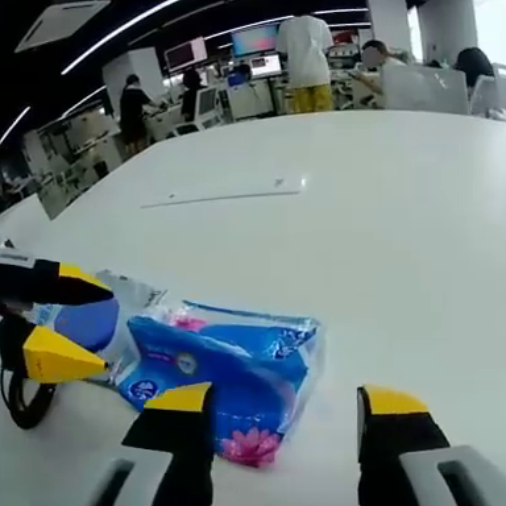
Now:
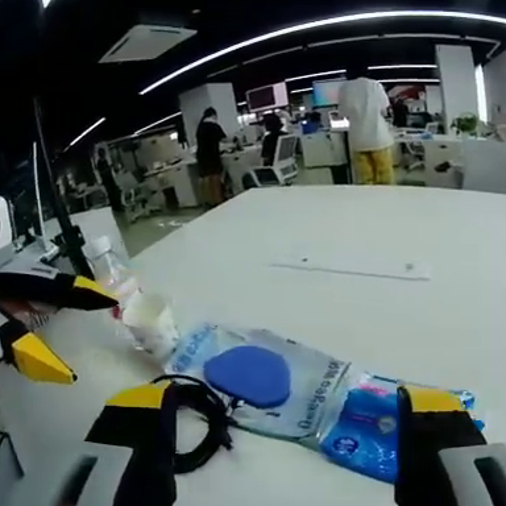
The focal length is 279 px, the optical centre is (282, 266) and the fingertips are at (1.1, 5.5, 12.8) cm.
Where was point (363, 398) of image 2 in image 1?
[152, 329]
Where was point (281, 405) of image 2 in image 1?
[103, 347]
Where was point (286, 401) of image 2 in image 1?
[109, 343]
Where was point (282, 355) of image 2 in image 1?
[115, 295]
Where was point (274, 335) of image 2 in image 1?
[112, 274]
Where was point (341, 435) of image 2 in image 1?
[142, 378]
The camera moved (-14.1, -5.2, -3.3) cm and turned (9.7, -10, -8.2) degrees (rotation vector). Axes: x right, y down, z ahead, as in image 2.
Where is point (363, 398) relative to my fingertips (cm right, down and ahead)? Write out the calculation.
Match in image 1: (152, 329)
Lens distortion: too large to triangulate
Depth ≈ 21.5 cm
Right of the camera ≈ 6.9 cm
Down from the camera ≈ 11.4 cm
From the fingertips = (right, down, depth) - fingertips = (6.9, 11.4, 21.5) - (1.1, 5.5, 12.8) = (5.8, 5.9, 8.7) cm
Between the fingers? no
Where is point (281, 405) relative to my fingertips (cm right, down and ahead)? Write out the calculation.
Match in image 1: (103, 347)
Lens distortion: too large to triangulate
Depth ≈ 26.3 cm
Right of the camera ≈ -0.2 cm
Down from the camera ≈ 14.3 cm
From the fingertips = (right, down, depth) - fingertips = (-0.2, 14.3, 26.3) - (1.1, 5.5, 12.8) = (-1.3, 8.8, 13.5) cm
Between the fingers? no
